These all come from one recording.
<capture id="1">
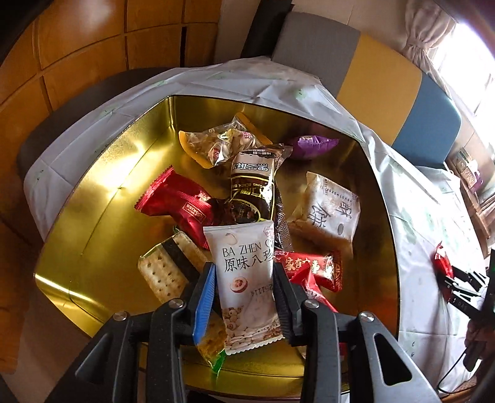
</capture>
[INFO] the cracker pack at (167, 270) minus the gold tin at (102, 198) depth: -0.03 metres
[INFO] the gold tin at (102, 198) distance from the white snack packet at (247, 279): 0.16 metres
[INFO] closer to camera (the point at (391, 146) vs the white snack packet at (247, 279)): the white snack packet at (247, 279)
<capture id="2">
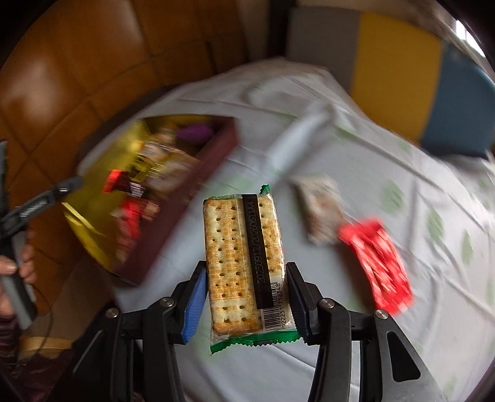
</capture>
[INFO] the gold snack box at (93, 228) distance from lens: 0.26 metres
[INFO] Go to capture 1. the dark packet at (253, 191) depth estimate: 0.15 metres
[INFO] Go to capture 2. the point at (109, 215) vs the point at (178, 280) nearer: the point at (178, 280)
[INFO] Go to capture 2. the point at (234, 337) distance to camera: 0.09 metres
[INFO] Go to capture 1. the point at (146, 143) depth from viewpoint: 0.21 metres
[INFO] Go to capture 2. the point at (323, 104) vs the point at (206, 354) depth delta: 0.21 metres
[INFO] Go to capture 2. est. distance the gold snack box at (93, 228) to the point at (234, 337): 0.32 metres
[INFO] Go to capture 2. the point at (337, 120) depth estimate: 0.30 metres
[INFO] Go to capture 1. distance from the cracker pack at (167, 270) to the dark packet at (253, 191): 0.09 metres
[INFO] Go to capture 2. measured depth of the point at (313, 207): 0.20 metres
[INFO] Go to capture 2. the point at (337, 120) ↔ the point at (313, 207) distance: 0.22 metres
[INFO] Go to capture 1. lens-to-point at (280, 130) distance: 0.23 metres
